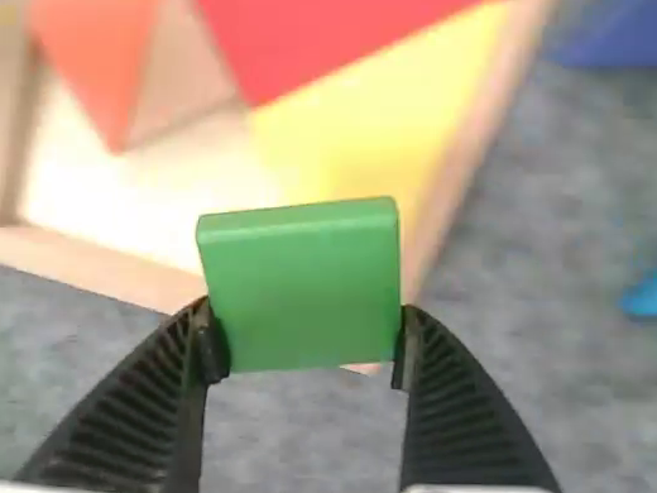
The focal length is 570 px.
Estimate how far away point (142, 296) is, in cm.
15.5
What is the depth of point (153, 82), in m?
0.135
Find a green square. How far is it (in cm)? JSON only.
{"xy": [303, 278], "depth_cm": 11.1}
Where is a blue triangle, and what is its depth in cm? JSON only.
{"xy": [648, 25], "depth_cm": 13.4}
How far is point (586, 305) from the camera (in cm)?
17.0
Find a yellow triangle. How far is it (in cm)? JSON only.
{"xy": [368, 129], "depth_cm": 14.1}
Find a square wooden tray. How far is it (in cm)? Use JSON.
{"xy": [51, 207], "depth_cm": 15.2}
